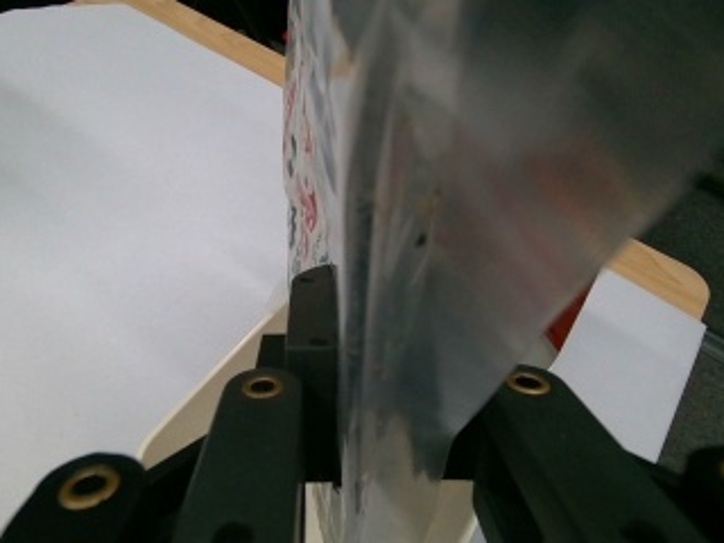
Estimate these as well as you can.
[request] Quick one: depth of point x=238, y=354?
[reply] 272 mm from the camera.
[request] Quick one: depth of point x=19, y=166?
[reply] 402 mm from the camera.
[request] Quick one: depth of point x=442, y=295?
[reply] 64 mm from the camera.
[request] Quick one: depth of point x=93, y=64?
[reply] 505 mm from the camera.
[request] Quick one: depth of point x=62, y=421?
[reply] 283 mm from the camera.
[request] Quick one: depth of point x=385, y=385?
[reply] 69 mm from the camera.
